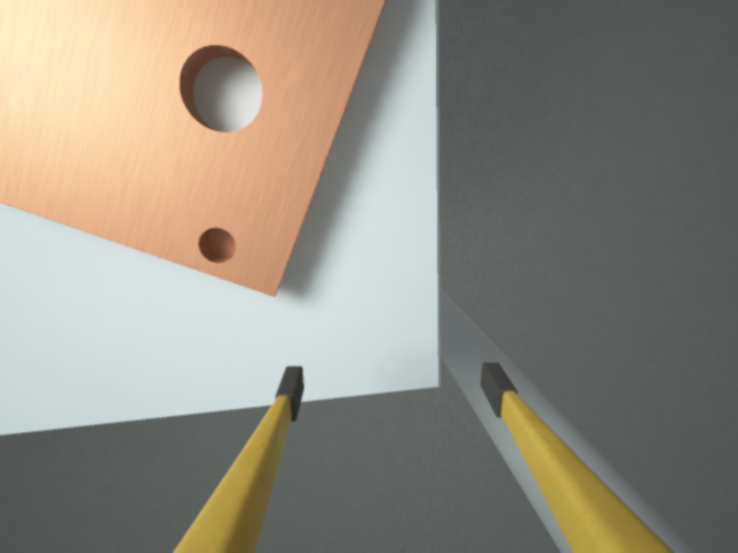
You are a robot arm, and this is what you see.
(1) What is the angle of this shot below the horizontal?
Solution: 73°.
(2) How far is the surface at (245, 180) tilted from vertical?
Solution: 90°.
